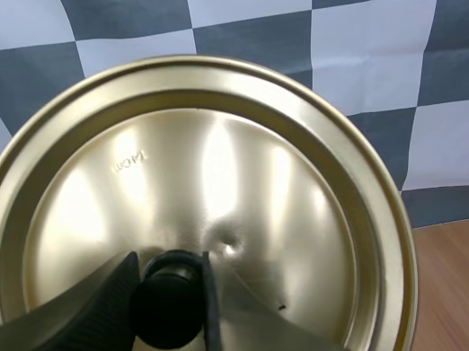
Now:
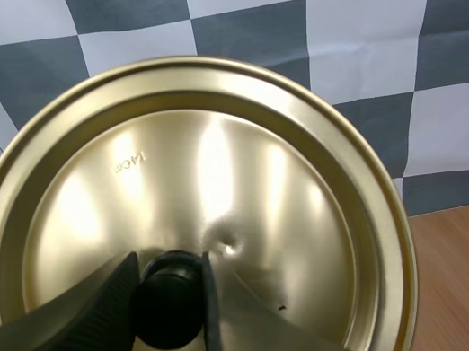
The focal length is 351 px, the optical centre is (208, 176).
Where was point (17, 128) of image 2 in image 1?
[11, 134]
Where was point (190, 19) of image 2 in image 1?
[192, 28]
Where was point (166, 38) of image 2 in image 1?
[167, 47]
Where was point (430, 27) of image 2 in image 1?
[436, 43]
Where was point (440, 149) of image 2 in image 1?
[440, 164]
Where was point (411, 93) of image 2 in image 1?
[414, 109]
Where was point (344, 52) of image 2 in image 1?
[348, 66]
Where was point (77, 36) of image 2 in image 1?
[75, 42]
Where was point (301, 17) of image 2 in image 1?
[305, 29]
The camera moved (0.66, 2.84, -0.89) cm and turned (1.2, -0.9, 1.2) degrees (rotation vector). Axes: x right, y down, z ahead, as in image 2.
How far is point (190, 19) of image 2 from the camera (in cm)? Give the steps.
In image 1: (192, 28)
Lens distortion: small
With the camera's turn undone = (192, 28) rotated by (-1.2, 0.9, -1.2) degrees = (195, 37)
Shift in y = 37 - 19 = 18 px
Pixels from centre = 37 - 176 = -139 px
Depth = (focal length * move down - pixels from centre * move ahead) / shift = (351 * 2.84 - (-139) * (-0.89)) / 18 = (996.84 - 123.71) / 18 = 873.13 / 18 = 48.5 cm
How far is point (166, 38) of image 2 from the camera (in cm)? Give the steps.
In image 1: (167, 47)
Lens distortion: small
With the camera's turn undone = (167, 47) rotated by (-1.2, 0.9, -1.2) degrees = (170, 56)
Shift in y = 56 - 38 = 18 px
Pixels from centre = 56 - 176 = -120 px
Depth = (focal length * move down - pixels from centre * move ahead) / shift = (351 * 2.84 - (-120) * (-0.89)) / 18 = (996.84 - 106.8) / 18 = 890.04 / 18 = 49.4 cm
